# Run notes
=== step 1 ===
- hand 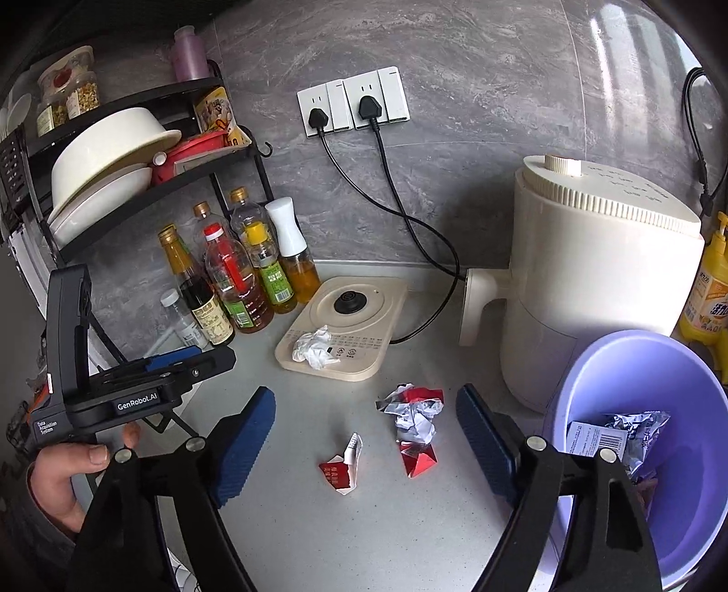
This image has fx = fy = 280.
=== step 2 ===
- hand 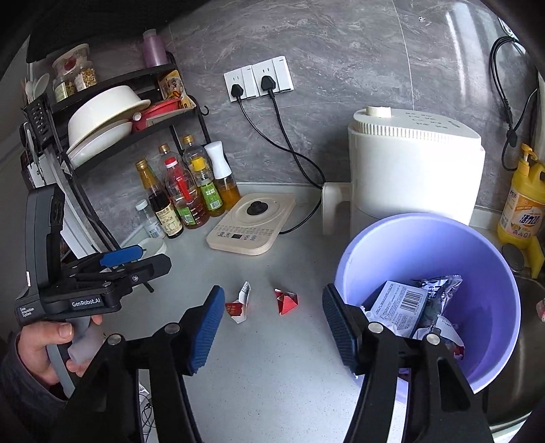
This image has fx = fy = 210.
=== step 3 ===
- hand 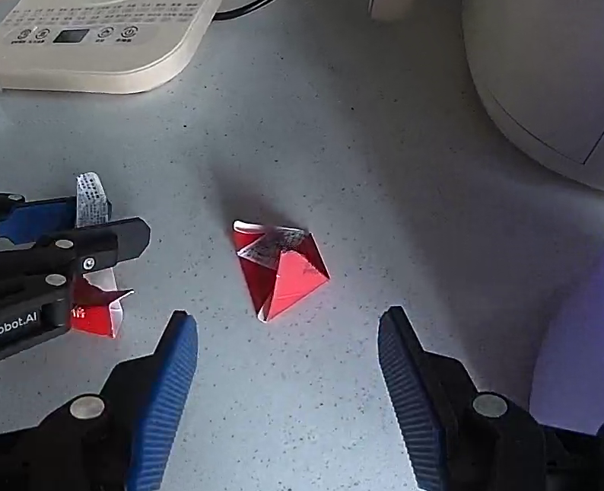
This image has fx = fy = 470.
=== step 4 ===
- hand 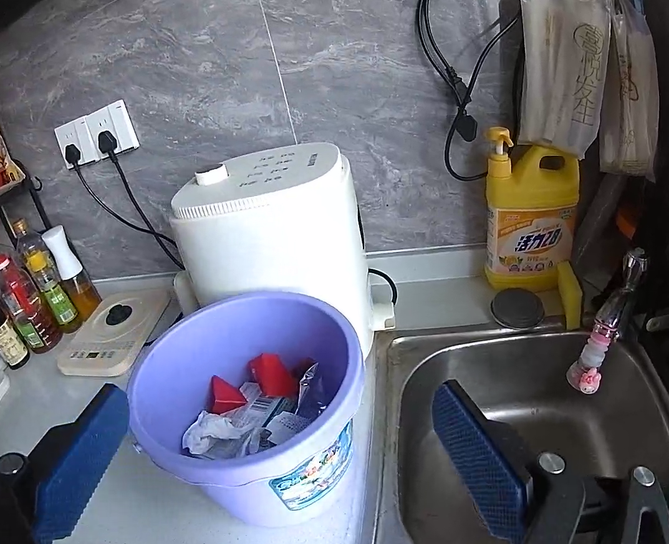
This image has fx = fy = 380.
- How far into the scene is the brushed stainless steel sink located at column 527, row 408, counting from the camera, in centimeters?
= 52.3
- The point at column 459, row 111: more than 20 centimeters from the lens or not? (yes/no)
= yes
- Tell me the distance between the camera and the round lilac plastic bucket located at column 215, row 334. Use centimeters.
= 36.3
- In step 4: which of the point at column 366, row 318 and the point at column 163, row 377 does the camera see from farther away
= point at column 366, row 318
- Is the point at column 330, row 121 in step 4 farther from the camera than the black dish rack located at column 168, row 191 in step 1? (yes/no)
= yes
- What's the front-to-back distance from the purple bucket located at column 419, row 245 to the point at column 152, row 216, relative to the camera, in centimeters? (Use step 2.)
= 35.3
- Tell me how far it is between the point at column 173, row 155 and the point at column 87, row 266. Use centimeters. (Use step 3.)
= 9.5
